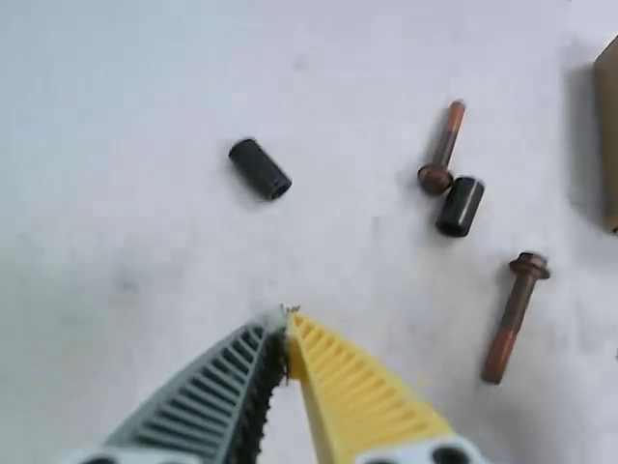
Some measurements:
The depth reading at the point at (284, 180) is 231 millimetres.
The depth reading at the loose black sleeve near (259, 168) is 230 millimetres.
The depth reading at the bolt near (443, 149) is 258 millimetres.
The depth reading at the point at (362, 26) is 307 millimetres.
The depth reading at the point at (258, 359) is 106 millimetres.
